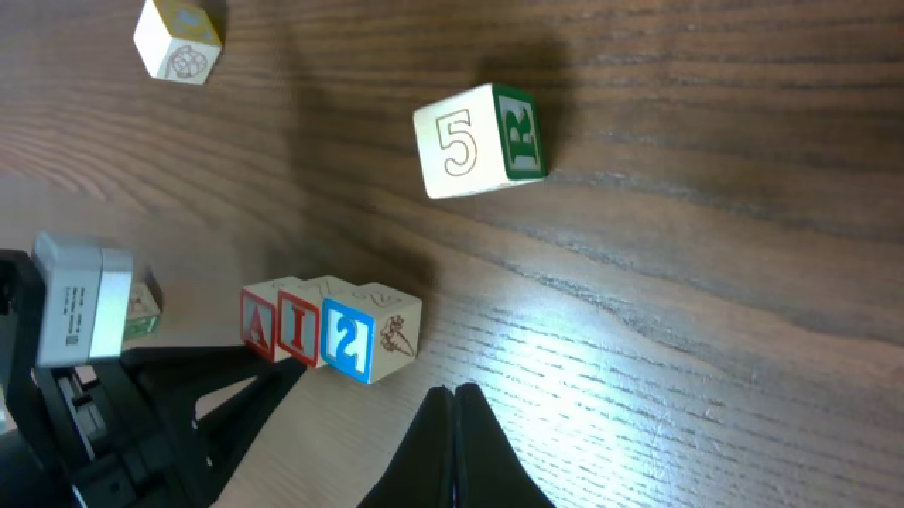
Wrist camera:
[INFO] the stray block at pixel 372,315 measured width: 1.6 inches
